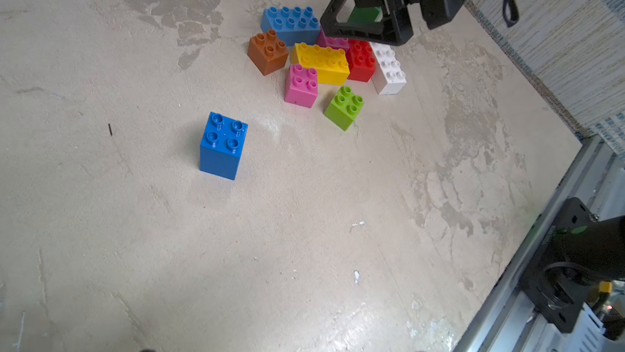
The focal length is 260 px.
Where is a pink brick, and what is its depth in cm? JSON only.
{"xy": [300, 91], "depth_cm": 27.2}
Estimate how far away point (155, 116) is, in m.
0.234
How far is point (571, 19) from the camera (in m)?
0.439
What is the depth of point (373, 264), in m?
0.252
